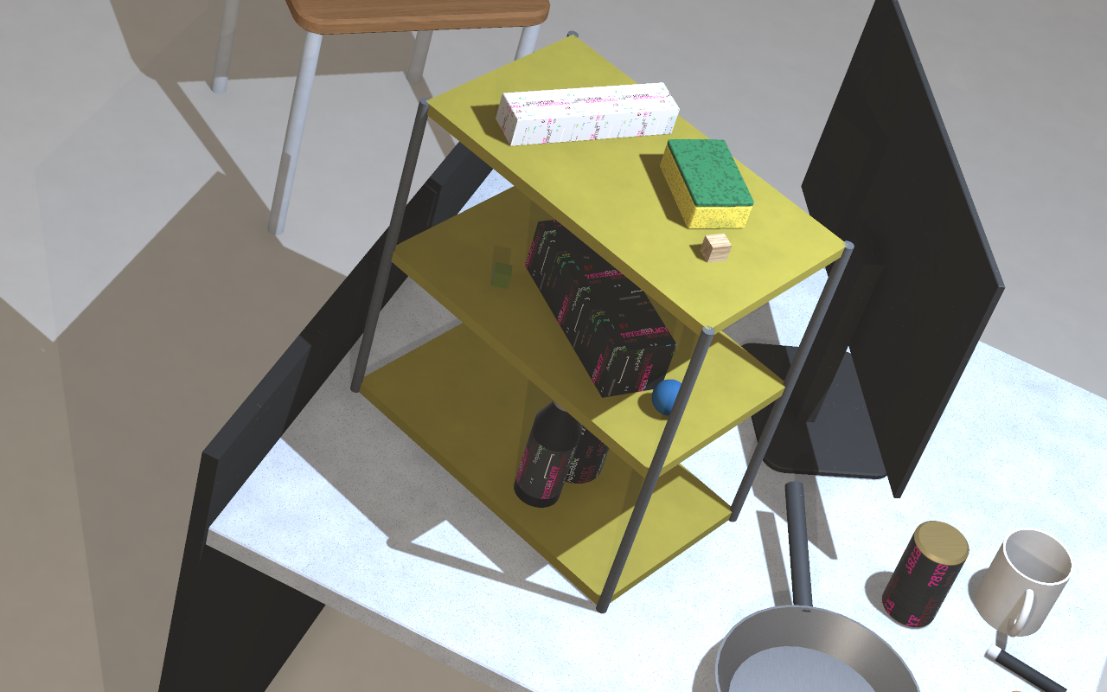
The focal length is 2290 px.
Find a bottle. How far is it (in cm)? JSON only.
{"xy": [547, 457], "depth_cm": 259.1}
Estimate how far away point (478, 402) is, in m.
2.748
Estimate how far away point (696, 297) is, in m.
2.312
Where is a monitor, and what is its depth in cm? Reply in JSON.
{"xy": [891, 278], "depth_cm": 266.5}
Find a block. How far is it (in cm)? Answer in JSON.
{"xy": [502, 275], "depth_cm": 256.8}
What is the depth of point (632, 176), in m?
2.429
